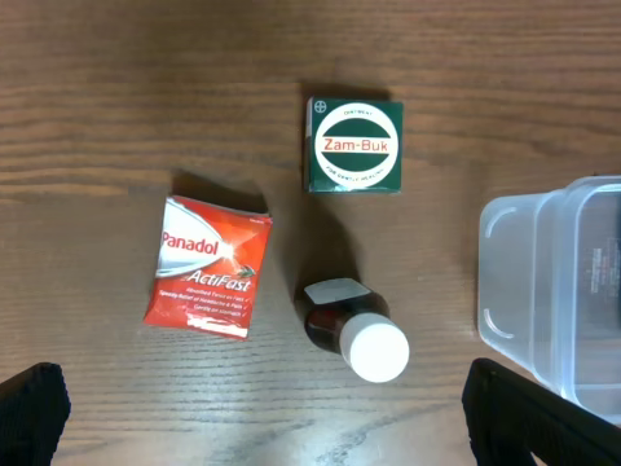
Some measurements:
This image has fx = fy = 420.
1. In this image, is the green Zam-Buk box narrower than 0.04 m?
No
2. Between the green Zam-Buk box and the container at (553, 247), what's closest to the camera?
The container
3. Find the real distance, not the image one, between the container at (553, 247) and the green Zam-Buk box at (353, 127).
0.135 m
